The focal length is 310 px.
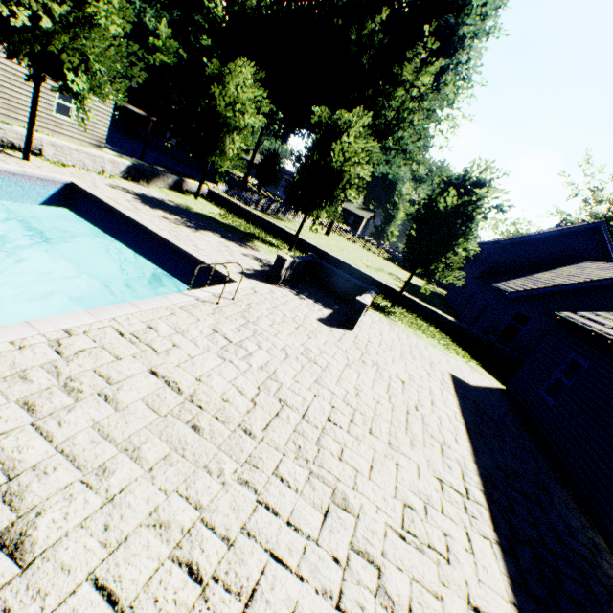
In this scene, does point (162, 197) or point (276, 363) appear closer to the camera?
point (276, 363)

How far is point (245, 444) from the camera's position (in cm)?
412

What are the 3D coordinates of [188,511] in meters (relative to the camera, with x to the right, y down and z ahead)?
(-1.19, 2.06, 3.07)

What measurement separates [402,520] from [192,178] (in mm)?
29784

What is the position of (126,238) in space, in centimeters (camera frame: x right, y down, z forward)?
(-622, -234, 1061)

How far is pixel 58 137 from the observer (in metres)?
17.0

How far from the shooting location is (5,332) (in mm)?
3916

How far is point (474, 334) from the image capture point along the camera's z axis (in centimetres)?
1691

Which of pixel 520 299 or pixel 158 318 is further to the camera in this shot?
pixel 520 299

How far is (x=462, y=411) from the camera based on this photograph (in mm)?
8445

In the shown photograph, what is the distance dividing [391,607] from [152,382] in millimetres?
3848

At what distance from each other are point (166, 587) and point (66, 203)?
42.9 ft

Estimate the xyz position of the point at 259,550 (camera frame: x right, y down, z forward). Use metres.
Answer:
(-0.47, 2.43, 3.05)

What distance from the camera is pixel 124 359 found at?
4.50 metres

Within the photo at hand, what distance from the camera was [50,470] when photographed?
2854mm

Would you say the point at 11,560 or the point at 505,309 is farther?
the point at 505,309

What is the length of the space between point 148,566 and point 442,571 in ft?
11.2

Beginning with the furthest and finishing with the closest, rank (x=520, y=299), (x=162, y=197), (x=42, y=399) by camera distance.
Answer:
1. (x=520, y=299)
2. (x=162, y=197)
3. (x=42, y=399)

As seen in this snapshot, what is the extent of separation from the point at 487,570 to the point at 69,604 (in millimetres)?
4730

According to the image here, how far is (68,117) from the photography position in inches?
782

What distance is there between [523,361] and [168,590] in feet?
61.7

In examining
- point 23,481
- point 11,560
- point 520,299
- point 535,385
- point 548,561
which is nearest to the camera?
point 11,560

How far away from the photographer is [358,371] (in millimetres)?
7754
